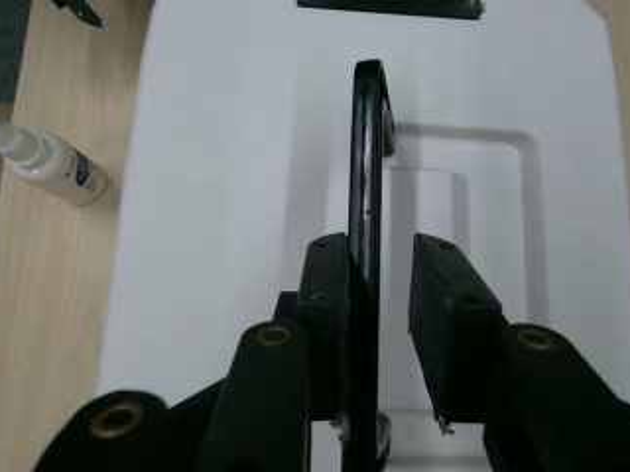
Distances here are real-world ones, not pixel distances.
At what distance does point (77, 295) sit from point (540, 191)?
27.4 centimetres

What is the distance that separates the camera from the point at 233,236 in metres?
0.146

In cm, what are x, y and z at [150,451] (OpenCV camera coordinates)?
(-2.0, 2.7, 5.4)

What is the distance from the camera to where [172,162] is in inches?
5.99

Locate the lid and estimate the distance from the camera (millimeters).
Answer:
(217, 148), 152 millimeters

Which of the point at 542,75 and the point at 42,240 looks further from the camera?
the point at 42,240

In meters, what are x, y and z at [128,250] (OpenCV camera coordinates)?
(-0.062, 0.005, 0.147)

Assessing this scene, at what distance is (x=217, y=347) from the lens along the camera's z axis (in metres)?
0.131

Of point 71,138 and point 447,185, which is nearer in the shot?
point 447,185

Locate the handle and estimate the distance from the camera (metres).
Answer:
(367, 148), 0.105 metres

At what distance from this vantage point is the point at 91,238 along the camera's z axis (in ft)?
0.945

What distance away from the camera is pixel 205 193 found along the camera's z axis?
0.490 ft

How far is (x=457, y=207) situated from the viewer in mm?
150

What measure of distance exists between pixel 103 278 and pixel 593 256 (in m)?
0.274

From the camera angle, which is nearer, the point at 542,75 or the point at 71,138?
the point at 542,75

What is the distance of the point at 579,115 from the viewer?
15.7 cm

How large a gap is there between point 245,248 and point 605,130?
141 millimetres

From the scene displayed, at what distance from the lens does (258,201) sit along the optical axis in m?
0.148

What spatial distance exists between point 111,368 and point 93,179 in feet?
0.598
